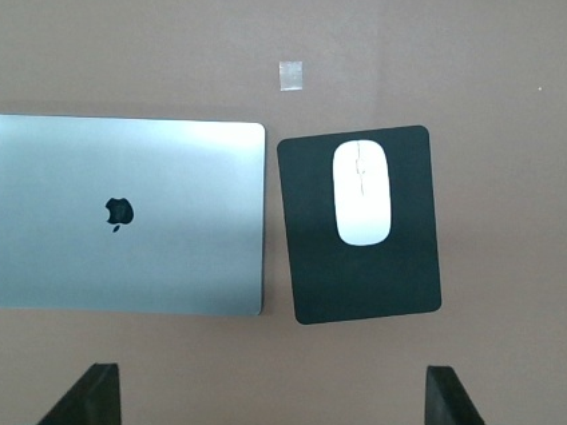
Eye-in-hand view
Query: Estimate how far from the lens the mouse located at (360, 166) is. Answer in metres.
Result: Maybe 0.558 m.
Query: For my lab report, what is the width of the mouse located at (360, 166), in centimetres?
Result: I'd put it at 5.9 cm.
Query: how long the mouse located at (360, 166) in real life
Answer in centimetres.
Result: Roughly 11.3 cm.
